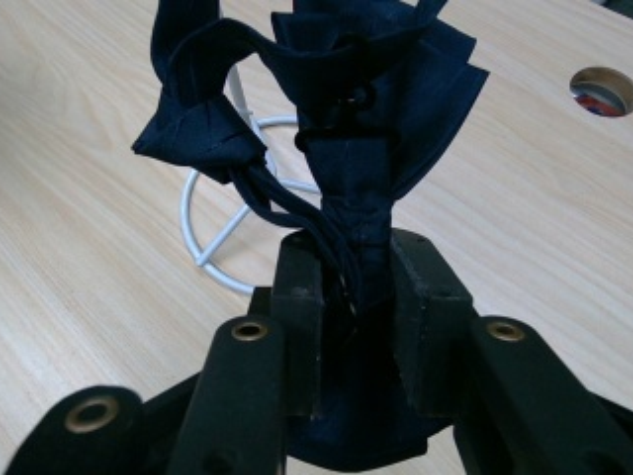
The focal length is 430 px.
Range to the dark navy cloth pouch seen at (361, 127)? 3.7 inches
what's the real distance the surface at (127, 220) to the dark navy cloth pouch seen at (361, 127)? 9.6 inches
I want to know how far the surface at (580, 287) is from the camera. 10.4 inches
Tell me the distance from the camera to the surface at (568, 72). 13.1 inches
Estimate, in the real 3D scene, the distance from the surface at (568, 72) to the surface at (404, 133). 12.3 inches
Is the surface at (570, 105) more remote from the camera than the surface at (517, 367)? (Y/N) Y
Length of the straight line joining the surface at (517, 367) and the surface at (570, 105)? 12.7 inches
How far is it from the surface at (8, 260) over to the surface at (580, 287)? 14.5 inches
